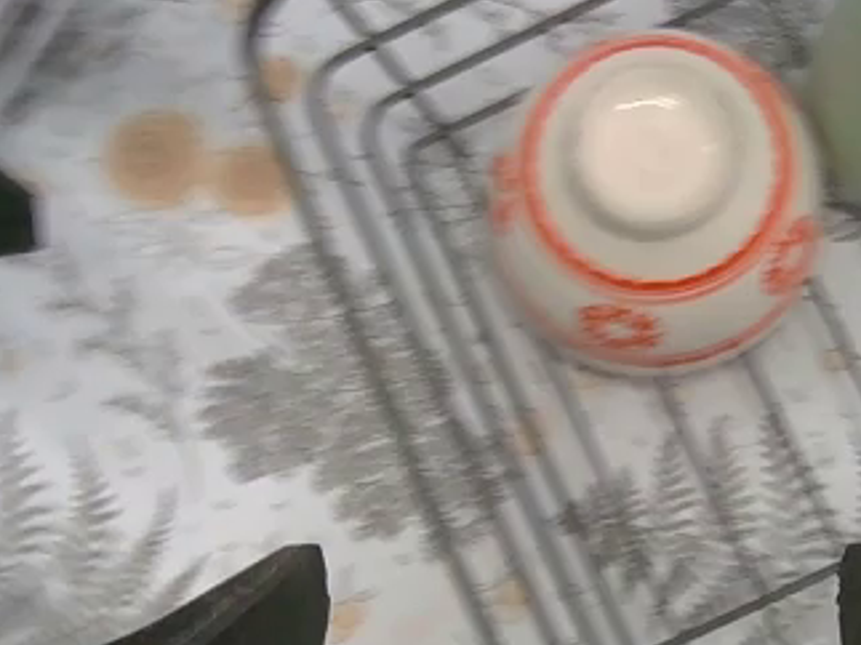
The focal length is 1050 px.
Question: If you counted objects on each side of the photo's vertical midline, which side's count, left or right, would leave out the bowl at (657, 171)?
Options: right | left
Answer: left

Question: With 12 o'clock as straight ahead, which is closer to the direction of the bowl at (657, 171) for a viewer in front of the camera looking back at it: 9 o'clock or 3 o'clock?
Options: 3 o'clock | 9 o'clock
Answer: 9 o'clock

